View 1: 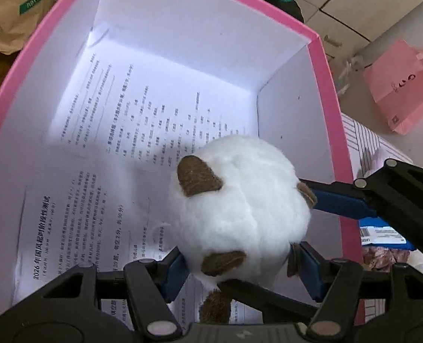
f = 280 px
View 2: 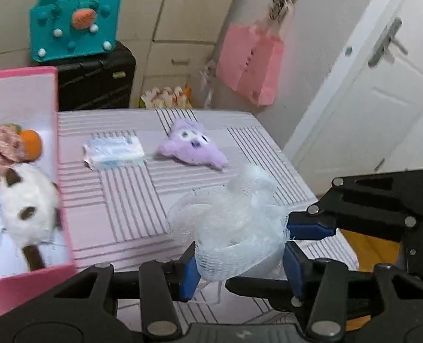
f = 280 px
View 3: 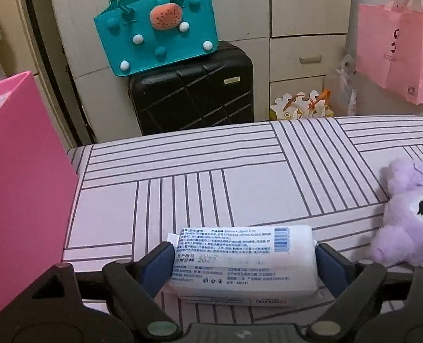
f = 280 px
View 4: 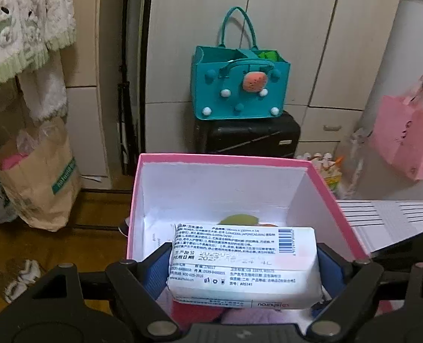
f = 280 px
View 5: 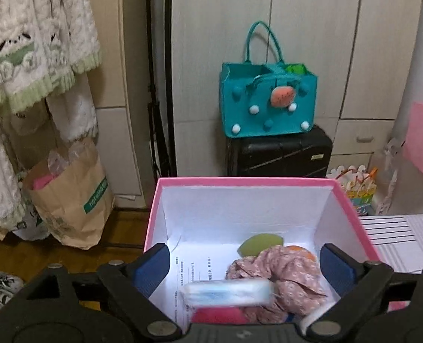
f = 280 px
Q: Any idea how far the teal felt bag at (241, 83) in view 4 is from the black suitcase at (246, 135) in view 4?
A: The black suitcase at (246, 135) in view 4 lies at a distance from the teal felt bag at (241, 83) in view 4 of about 16.7 cm.
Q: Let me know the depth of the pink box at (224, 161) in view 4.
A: In camera coordinates, the pink box at (224, 161) in view 4 has a depth of 30.4 cm.
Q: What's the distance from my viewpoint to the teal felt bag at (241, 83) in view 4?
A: The distance from the camera to the teal felt bag at (241, 83) in view 4 comes out to 78.9 cm.
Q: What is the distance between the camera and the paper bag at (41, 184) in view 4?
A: From where the picture was taken, the paper bag at (41, 184) in view 4 is about 78.7 cm away.
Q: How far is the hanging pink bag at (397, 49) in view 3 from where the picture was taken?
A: The hanging pink bag at (397, 49) in view 3 is at a depth of 60.4 cm.
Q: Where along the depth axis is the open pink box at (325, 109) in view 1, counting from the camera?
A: Along the camera's viewing axis, the open pink box at (325, 109) in view 1 is 19.8 cm out.
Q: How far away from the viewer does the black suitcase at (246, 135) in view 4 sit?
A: The black suitcase at (246, 135) in view 4 appears at a camera distance of 86.3 cm.
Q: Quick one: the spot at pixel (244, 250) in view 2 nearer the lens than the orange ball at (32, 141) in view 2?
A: Yes.
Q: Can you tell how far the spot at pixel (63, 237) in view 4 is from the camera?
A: From the look of it, the spot at pixel (63, 237) in view 4 is 103.9 cm from the camera.
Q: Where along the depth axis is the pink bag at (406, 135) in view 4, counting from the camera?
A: The distance between the lens and the pink bag at (406, 135) in view 4 is 86.6 cm.
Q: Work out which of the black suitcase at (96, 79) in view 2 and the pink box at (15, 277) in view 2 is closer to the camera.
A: The black suitcase at (96, 79) in view 2 and the pink box at (15, 277) in view 2 differ in depth, and the closer of them is the pink box.
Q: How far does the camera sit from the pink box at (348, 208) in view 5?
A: The pink box at (348, 208) in view 5 has a depth from the camera of 26.3 cm.
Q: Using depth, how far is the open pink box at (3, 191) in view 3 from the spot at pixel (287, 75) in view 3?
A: Measured in 3D, the distance from the open pink box at (3, 191) in view 3 to the spot at pixel (287, 75) in view 3 is 104.2 cm.
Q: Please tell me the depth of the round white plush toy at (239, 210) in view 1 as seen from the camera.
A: The distance from the camera to the round white plush toy at (239, 210) in view 1 comes out to 11.3 cm.
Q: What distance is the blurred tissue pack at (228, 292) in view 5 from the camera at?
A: Seen from the camera, the blurred tissue pack at (228, 292) in view 5 lies at a depth of 22.7 cm.
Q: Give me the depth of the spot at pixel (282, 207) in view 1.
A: The range from the camera to the spot at pixel (282, 207) in view 1 is 11.9 cm.
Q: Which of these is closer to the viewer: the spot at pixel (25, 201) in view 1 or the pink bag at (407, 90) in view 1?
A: Between the pink bag at (407, 90) in view 1 and the spot at pixel (25, 201) in view 1, the nearer to the camera turns out to be the spot at pixel (25, 201) in view 1.
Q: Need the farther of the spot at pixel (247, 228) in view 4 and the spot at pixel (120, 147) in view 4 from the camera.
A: From the camera's viewpoint, the farther of the spot at pixel (247, 228) in view 4 and the spot at pixel (120, 147) in view 4 is the spot at pixel (120, 147) in view 4.
